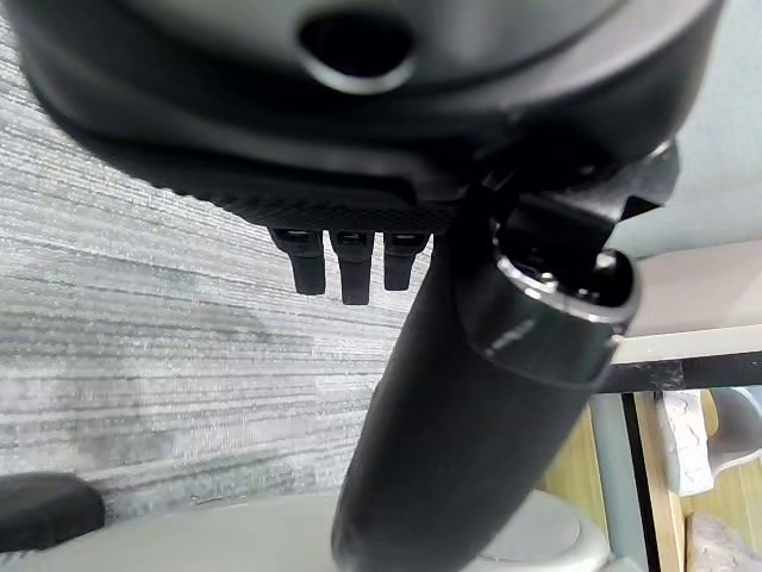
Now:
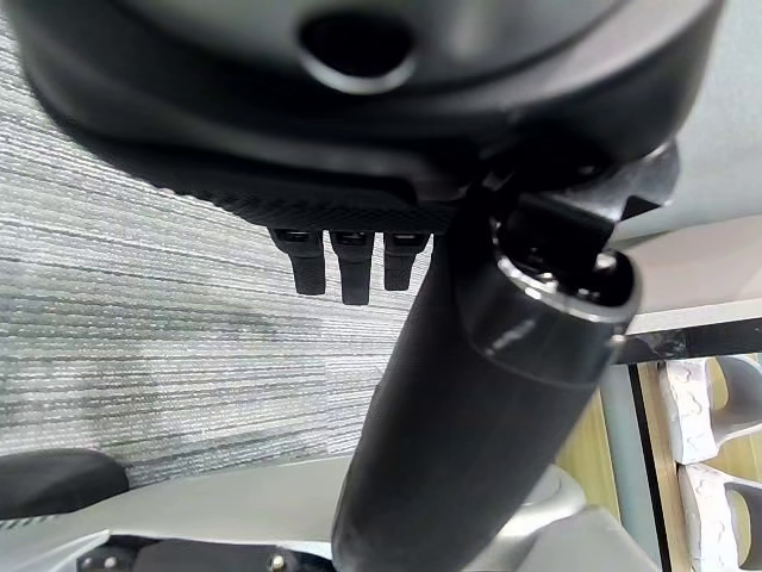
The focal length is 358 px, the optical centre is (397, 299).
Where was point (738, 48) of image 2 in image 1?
[730, 80]
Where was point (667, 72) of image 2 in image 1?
on the gripper
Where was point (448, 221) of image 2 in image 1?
on the gripper
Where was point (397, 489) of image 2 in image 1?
on the gripper
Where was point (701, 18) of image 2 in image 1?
on the gripper
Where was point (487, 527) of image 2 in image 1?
on the gripper
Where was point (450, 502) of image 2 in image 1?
on the gripper
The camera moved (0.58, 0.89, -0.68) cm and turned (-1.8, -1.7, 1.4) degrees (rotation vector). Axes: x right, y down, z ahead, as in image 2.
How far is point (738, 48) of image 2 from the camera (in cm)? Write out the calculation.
In image 1: (730, 80)
Lens distortion: too large to triangulate
Depth by eye ≈ 40.2 cm
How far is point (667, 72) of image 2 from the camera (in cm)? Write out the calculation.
In image 1: it moves with the camera, so can't triangulate
Depth by eye ≈ 4.5 cm
